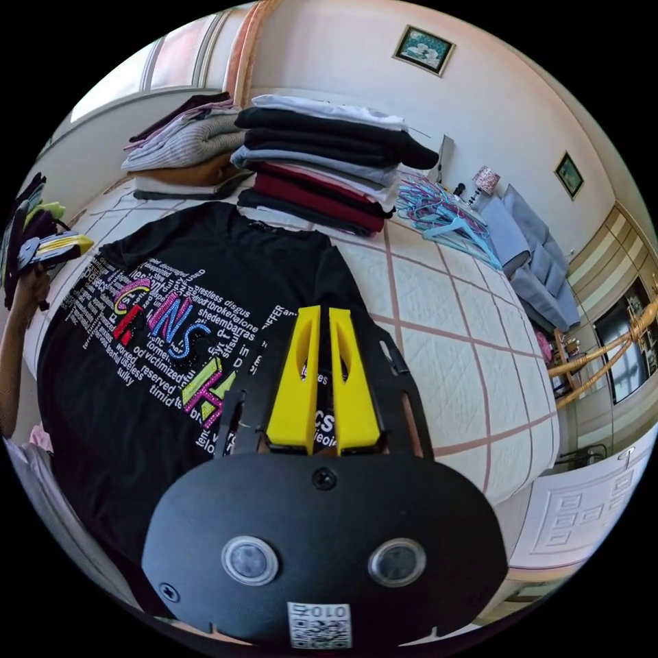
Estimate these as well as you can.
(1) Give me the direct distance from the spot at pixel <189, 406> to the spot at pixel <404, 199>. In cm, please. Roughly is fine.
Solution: About 81 cm
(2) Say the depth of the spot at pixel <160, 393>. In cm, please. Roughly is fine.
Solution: About 15 cm
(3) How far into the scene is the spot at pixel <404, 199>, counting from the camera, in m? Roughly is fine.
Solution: About 0.56 m
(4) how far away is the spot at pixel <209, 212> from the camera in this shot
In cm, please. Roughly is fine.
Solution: About 31 cm
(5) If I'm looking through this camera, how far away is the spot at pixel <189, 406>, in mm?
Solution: About 157 mm
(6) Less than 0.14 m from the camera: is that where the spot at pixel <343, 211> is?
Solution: No
